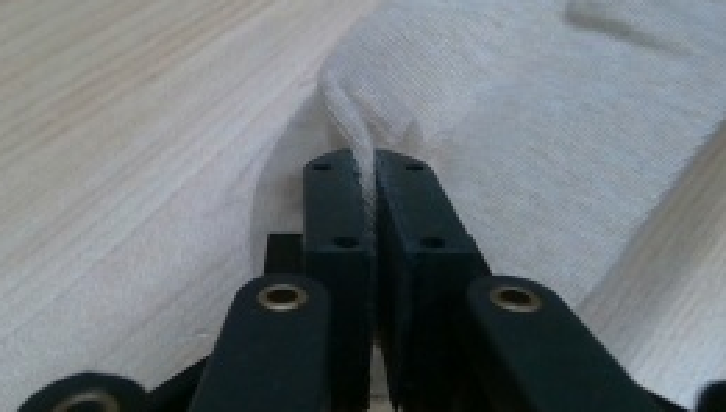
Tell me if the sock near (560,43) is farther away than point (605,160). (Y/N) Y.
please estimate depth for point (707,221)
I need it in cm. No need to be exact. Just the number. 17
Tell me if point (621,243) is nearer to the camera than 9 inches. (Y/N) Y.
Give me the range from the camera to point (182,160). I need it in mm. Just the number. 155
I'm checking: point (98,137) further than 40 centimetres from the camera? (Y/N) N.
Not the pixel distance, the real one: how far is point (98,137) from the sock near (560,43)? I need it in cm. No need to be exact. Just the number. 12
